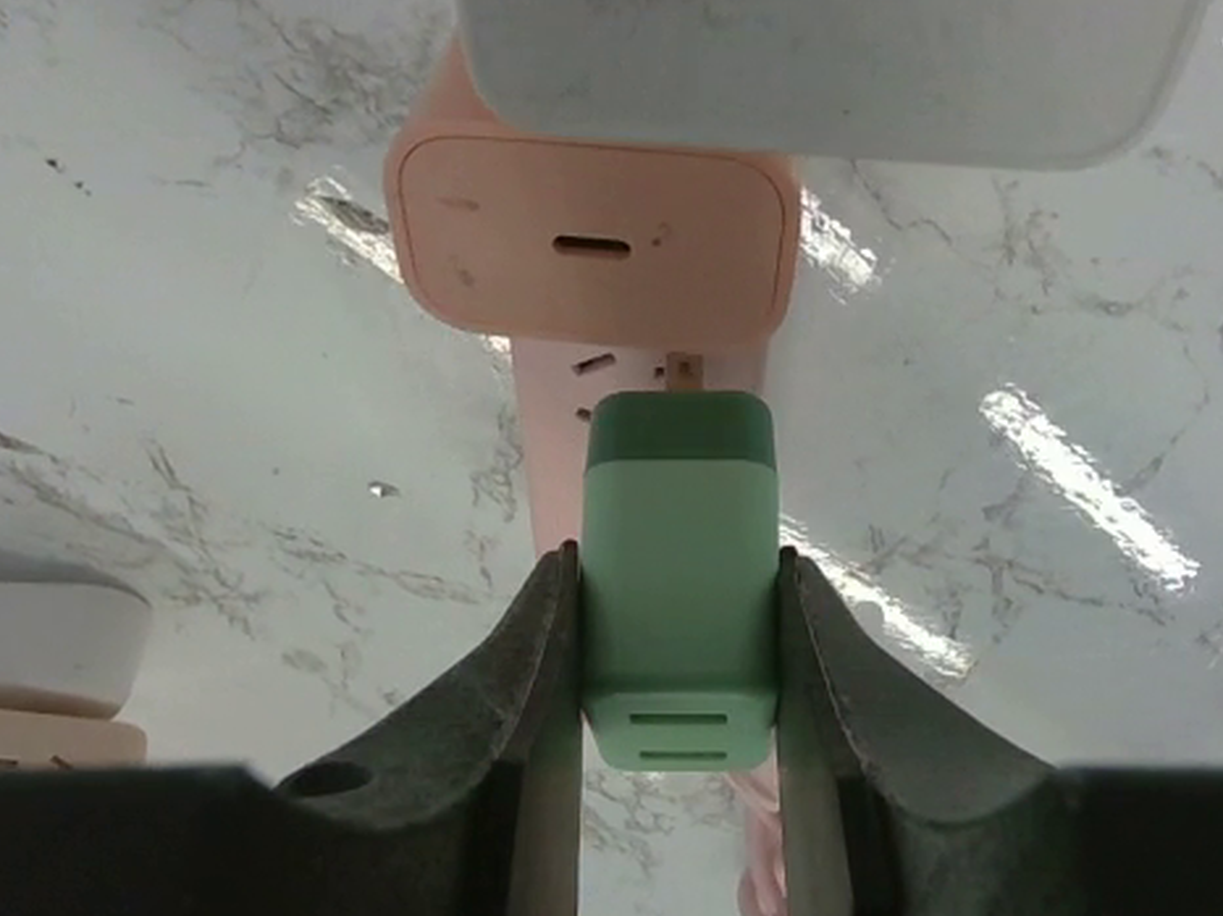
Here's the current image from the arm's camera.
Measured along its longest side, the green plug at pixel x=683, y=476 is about 52mm.
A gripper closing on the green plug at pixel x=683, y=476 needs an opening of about 25mm.
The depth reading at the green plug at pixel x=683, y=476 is 138mm.
